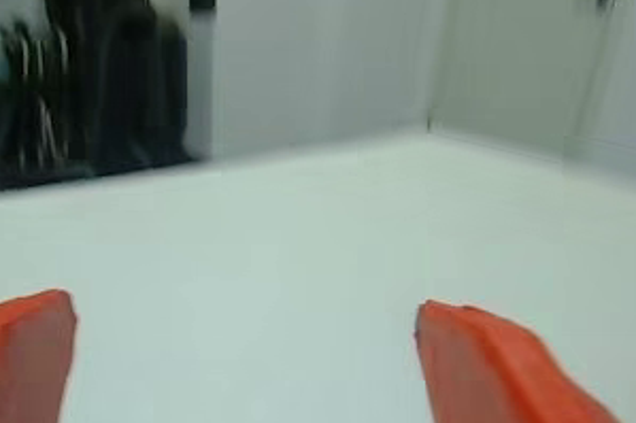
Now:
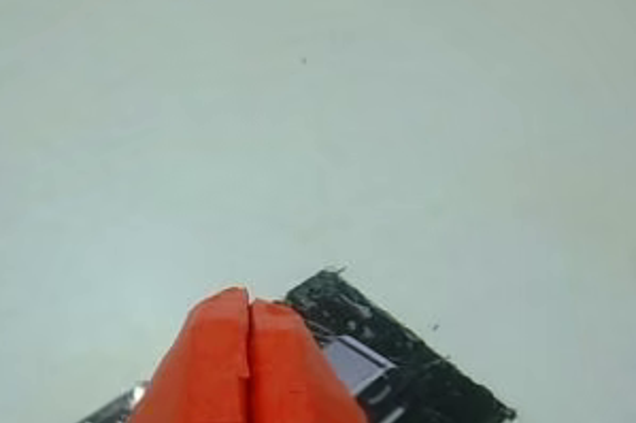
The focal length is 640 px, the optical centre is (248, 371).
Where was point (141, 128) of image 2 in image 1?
[365, 418]
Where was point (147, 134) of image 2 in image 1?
[370, 422]
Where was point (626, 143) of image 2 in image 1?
out of view
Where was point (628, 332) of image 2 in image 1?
out of view
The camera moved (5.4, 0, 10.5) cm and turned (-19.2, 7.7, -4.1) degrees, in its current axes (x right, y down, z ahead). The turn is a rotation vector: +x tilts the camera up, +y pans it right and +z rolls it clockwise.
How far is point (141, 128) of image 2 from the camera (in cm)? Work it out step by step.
In image 1: (365, 418)
Lens distortion: small
With the camera's turn undone = (365, 418) rotated by (19.2, -7.7, 4.1) degrees = (283, 206)
Shift in x = 283 − 141 = 142 px
Pixels from centre = 283 − 248 = 35 px
Depth = (focal length × move right − pixels from centre × move ahead) / shift = (640 × 5.4 − 35 × 10.5) / 142 = (3456 − 367.5) / 142 = 3088.5 / 142 = 21.8 cm
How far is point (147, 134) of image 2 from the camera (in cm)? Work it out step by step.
In image 1: (370, 422)
Lens distortion: small
With the camera's turn undone = (370, 422) rotated by (19.2, -7.7, 4.1) degrees = (288, 210)
Shift in x = 288 − 147 = 141 px
Pixels from centre = 288 − 248 = 40 px
Depth = (focal length × move right − pixels from centre × move ahead) / shift = (640 × 5.4 − 40 × 10.5) / 141 = (3456 − 420) / 141 = 3036 / 141 = 21.5 cm
